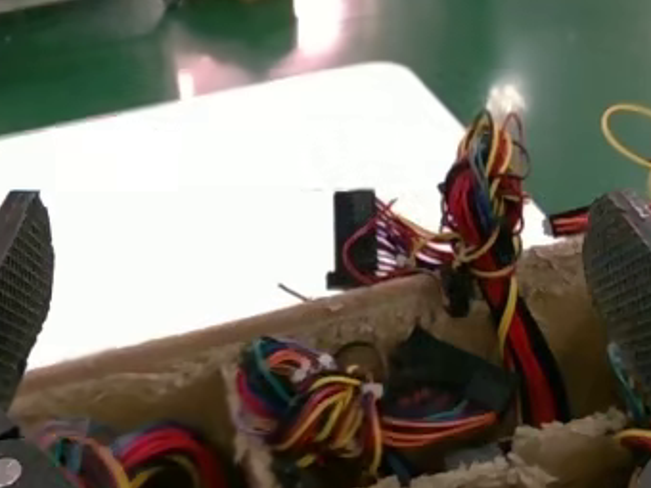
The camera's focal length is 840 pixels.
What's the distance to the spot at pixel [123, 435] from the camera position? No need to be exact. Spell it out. Thirty-three centimetres
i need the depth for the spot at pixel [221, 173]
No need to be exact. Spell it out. Ninety-two centimetres
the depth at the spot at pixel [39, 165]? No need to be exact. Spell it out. Ninety-four centimetres
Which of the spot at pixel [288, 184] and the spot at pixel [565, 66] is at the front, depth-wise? The spot at pixel [288, 184]
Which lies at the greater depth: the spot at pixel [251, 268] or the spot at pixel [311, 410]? The spot at pixel [251, 268]
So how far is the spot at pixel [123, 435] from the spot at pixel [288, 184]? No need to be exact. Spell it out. Fifty-eight centimetres
